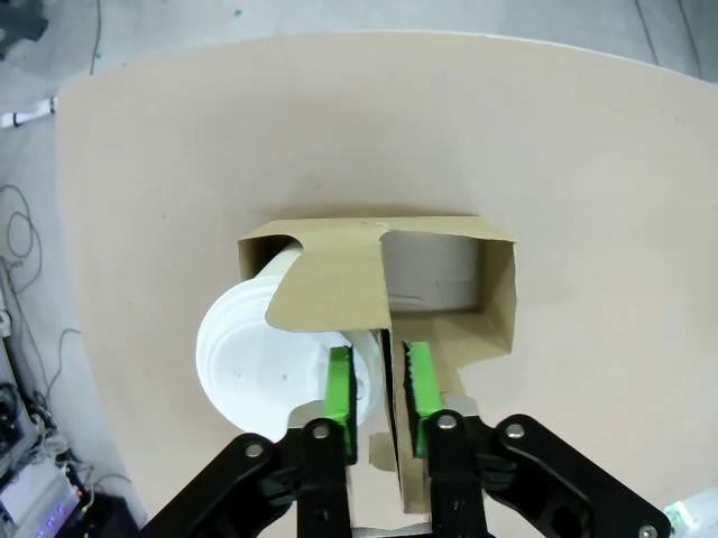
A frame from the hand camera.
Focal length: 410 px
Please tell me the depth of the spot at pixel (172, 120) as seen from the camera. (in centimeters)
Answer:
31.4 cm.
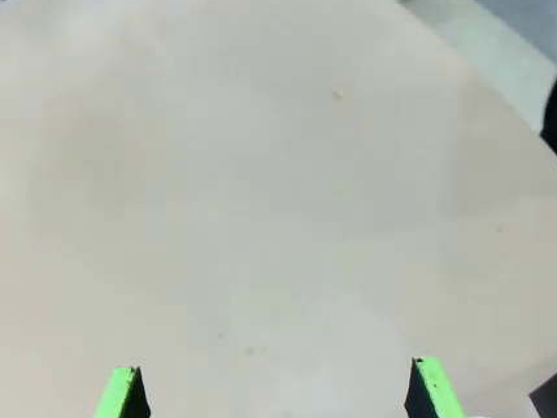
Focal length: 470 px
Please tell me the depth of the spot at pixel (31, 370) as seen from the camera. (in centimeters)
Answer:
34.4 cm.
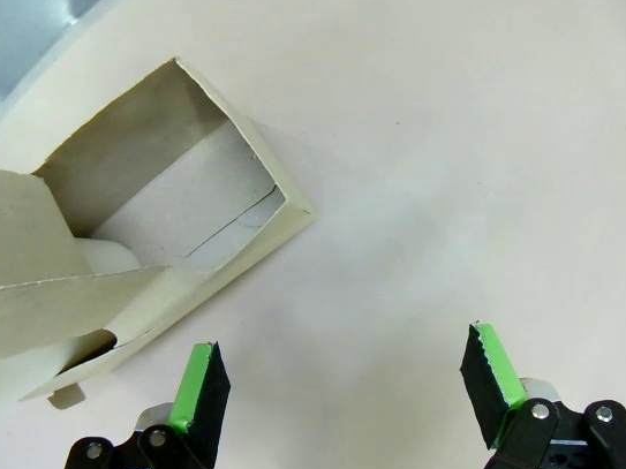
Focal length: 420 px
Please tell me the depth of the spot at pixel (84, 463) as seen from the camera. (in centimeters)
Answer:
7.8 cm.
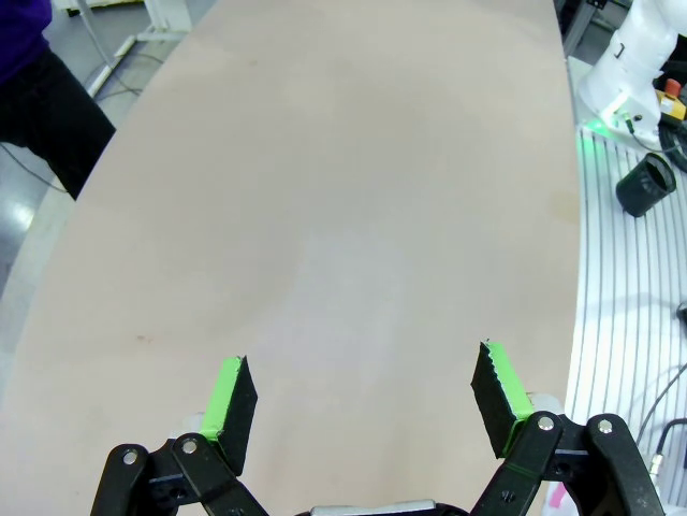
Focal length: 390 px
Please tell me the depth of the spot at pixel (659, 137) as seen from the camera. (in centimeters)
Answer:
67.0 cm.
